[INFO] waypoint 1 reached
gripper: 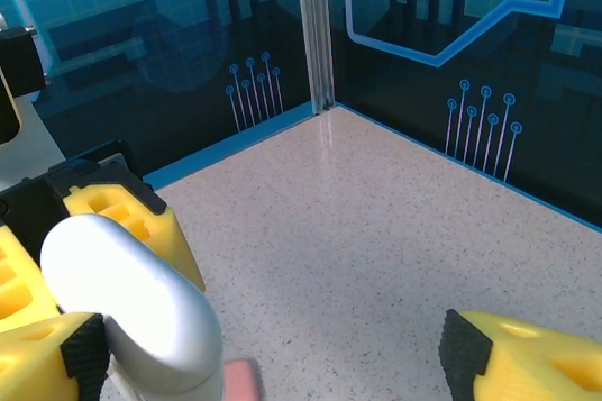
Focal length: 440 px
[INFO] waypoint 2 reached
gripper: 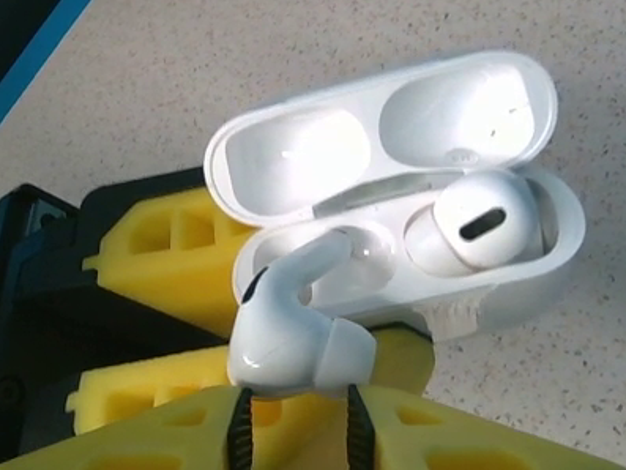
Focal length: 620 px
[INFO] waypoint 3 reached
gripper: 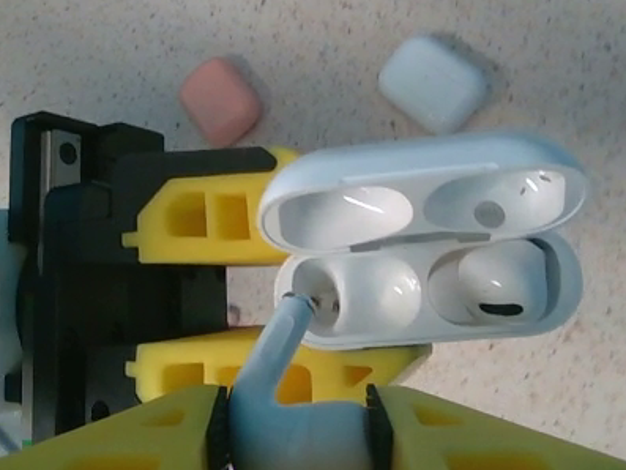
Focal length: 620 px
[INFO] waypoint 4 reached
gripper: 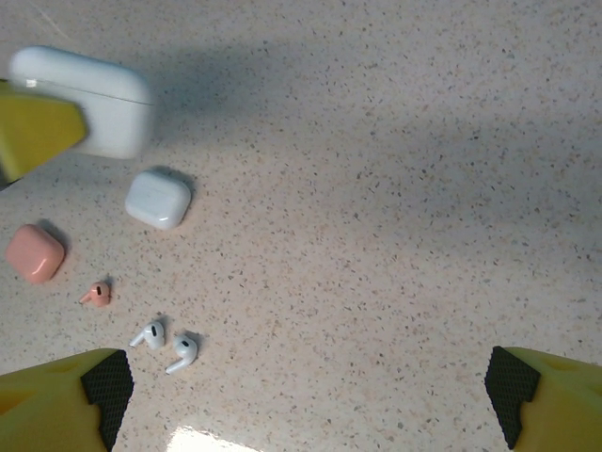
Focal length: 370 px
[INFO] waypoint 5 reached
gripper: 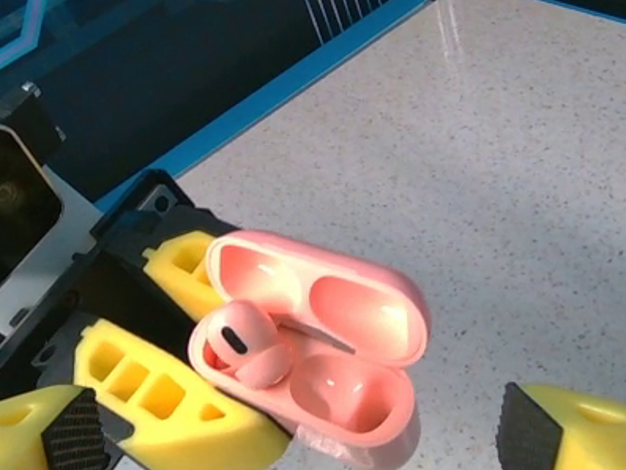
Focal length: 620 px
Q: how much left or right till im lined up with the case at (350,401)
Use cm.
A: For the case at (350,401): 1.3 cm right.
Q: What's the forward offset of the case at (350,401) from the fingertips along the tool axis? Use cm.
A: I'd say 3.8 cm.
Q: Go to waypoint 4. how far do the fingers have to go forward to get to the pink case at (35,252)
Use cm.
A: About 22.4 cm, forward only.
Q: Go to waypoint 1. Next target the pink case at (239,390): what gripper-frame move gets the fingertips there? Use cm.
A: 3.1 cm left, 32.2 cm down and 22.8 cm forward in the gripper frame.
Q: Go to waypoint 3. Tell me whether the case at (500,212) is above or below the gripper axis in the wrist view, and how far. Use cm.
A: Approximately 2.0 cm up.
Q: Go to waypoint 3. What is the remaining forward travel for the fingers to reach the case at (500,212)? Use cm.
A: Roughly 2.8 cm.
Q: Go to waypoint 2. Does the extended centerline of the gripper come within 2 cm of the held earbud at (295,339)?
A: Yes.
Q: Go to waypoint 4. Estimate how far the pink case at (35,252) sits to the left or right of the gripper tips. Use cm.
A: Around 25.0 cm left.
